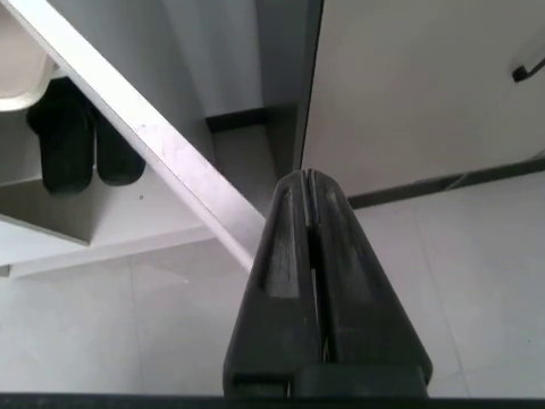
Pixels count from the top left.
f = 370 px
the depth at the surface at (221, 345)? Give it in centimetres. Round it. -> 89cm
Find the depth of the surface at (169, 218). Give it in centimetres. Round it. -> 81cm
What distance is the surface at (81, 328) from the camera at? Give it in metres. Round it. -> 0.91m
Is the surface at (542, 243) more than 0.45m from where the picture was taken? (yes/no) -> yes
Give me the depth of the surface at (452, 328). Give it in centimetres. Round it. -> 94cm
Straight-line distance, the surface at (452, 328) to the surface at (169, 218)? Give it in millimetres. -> 752mm
